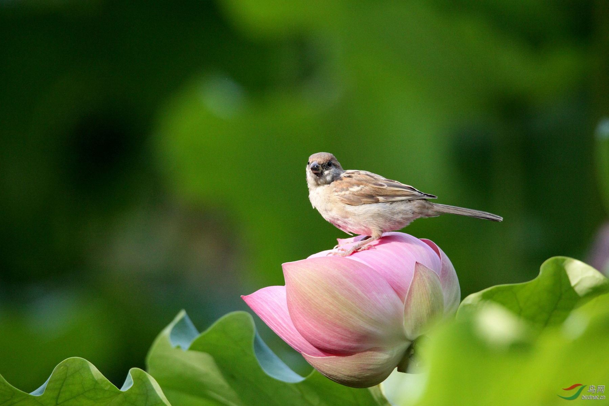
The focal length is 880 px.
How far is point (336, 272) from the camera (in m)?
0.493
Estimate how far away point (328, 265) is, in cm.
49.4
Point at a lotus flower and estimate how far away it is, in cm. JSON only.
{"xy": [360, 306], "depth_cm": 49.4}
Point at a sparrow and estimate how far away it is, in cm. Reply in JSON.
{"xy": [370, 201], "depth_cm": 58.8}
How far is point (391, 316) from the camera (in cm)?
50.0
